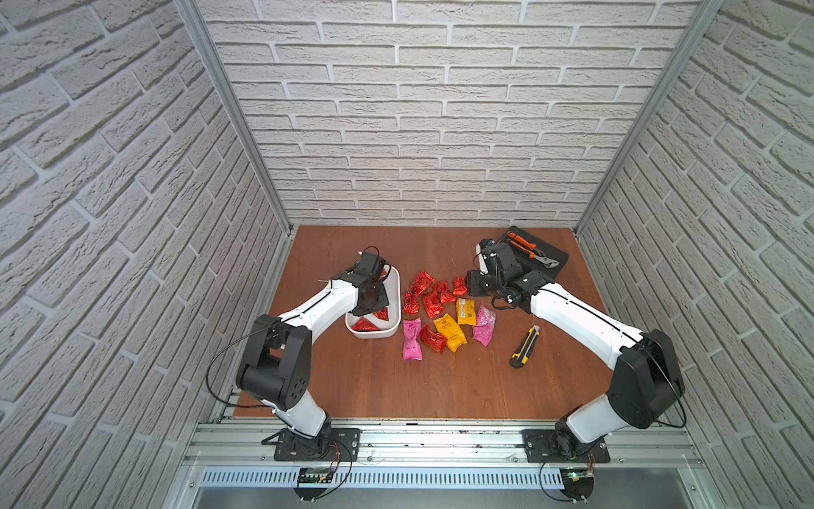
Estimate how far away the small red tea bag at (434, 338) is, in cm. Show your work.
Edges: (422, 327), (445, 349)
Real span ≈ 9.2 cm
Span in the image = √((445 − 422)² + (349 − 327)²) = 32 px
Focal length ≈ 310 px
Distance = focal length × real span / span in the image = 310 × 9.2 / 32 = 89.1 cm
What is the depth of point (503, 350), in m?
0.92
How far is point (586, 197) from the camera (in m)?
1.15
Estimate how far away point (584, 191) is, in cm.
113.5
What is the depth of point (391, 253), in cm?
115.3
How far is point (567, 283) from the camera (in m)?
1.07
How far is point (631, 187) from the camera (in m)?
0.97
